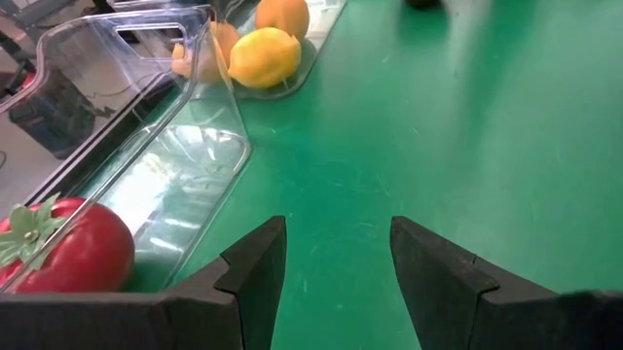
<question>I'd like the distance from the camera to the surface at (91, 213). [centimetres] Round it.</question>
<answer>18 centimetres.</answer>
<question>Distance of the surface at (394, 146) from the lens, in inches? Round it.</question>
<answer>9 inches.</answer>
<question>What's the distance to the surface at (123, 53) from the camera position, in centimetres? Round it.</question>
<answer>27 centimetres.</answer>
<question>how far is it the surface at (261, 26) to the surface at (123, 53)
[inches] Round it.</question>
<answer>5 inches.</answer>
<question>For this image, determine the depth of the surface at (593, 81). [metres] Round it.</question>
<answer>0.23 metres.</answer>
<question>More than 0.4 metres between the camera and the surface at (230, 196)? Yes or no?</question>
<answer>No.</answer>
